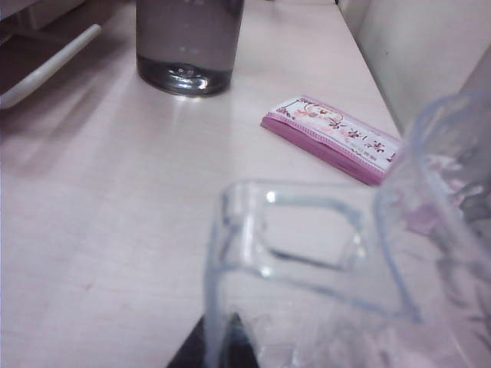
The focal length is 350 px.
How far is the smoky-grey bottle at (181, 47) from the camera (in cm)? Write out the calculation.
Actual span ~ 7.0 cm
Edges: (136, 47), (235, 47)
Span in pixels = 235 - 136 = 99 px
Distance = focal length * actual span / span in pixels = 350 * 7.0 / 99 = 24.7 cm
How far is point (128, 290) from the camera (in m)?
0.14
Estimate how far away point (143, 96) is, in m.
0.24
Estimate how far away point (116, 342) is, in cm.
12.1
